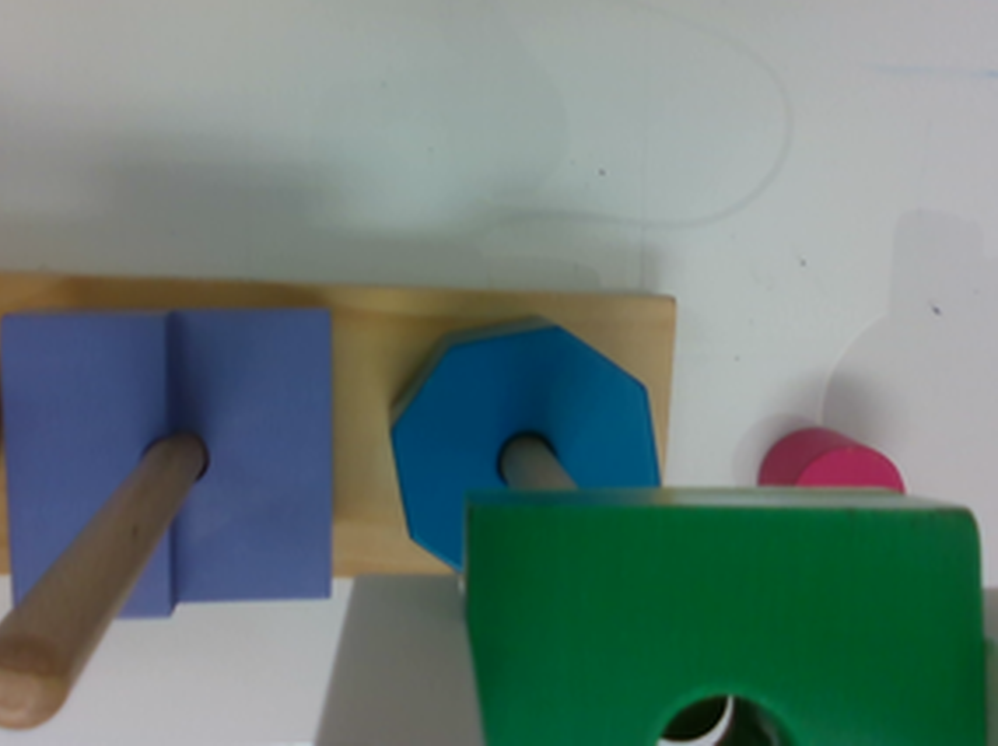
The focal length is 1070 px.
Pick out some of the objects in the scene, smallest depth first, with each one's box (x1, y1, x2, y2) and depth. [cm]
1. purple square block: [4, 308, 333, 616]; 26.5 cm
2. blue block: [0, 312, 175, 616]; 26.5 cm
3. blue block: [168, 312, 333, 602]; 27.6 cm
4. blue octagonal block: [392, 322, 658, 571]; 27.8 cm
5. pink cylinder: [756, 427, 907, 494]; 31.6 cm

